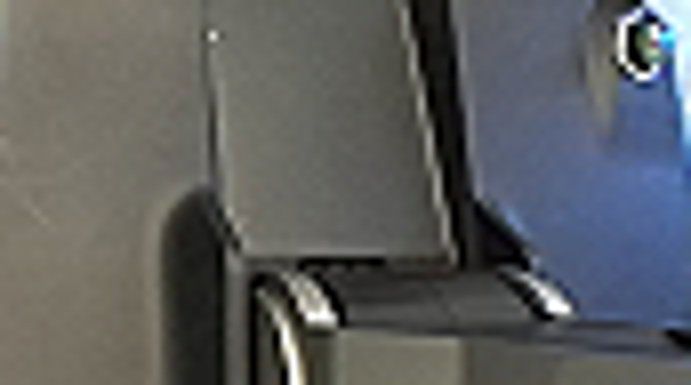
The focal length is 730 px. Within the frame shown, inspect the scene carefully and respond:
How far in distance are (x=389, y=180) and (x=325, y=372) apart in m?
0.22

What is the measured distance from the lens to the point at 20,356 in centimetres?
36.6

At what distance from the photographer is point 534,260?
542mm

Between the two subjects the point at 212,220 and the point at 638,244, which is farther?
the point at 638,244

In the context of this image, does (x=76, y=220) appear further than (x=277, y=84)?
No

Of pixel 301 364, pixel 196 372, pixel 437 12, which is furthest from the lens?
pixel 437 12

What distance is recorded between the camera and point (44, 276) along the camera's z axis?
0.38 m

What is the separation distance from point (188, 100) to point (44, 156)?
0.307 feet

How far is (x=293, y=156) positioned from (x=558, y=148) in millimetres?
211

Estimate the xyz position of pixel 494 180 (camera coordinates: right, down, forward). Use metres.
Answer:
(0.105, -0.008, 0.544)

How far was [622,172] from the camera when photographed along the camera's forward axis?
0.61 meters

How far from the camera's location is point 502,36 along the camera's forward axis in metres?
0.58

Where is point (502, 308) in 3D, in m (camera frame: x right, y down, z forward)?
(0.085, 0.065, 0.409)

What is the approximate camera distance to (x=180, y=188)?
425 millimetres

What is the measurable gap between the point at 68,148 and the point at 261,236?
0.443ft

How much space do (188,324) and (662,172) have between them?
0.42 m

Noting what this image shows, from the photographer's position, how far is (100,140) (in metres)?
0.41

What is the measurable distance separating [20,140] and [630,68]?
1.551ft

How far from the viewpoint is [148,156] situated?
0.42m

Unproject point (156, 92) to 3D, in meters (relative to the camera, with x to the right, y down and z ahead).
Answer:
(-0.114, -0.061, 0.436)

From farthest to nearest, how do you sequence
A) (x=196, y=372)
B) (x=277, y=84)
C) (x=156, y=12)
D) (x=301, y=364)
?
(x=277, y=84), (x=156, y=12), (x=196, y=372), (x=301, y=364)

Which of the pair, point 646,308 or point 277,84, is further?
point 646,308

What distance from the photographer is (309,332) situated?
353 millimetres
